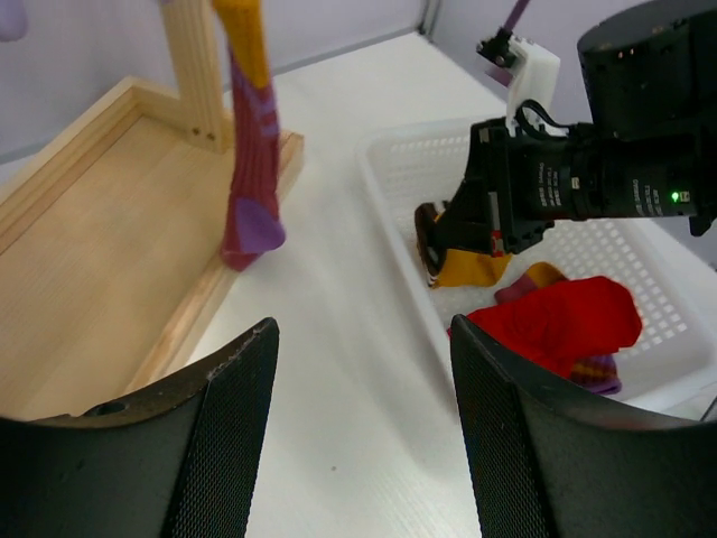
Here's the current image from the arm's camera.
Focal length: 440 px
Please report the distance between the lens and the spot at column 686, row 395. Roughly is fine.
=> 36 centimetres
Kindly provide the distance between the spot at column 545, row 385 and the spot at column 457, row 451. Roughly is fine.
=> 36 centimetres
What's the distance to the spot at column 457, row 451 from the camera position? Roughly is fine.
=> 41 centimetres
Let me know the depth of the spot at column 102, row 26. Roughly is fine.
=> 50 centimetres
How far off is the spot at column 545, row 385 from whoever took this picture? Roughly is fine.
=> 9 centimetres
